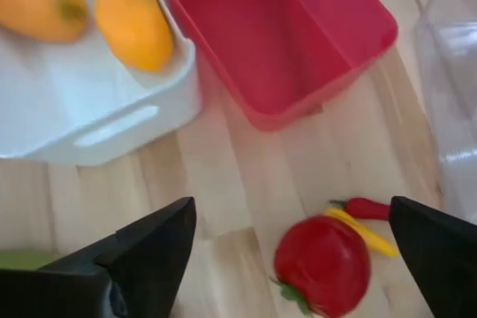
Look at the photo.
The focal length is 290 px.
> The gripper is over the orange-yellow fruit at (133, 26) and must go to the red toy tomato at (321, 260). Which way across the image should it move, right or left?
right
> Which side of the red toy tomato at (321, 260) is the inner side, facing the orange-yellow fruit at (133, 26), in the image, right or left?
left
